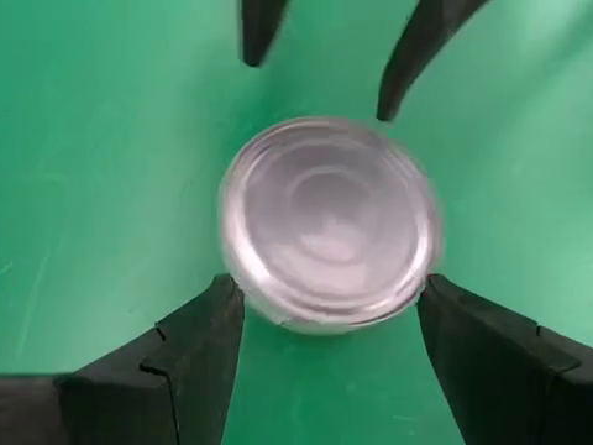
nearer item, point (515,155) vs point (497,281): point (497,281)
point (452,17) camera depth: 13 cm
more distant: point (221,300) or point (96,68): point (96,68)
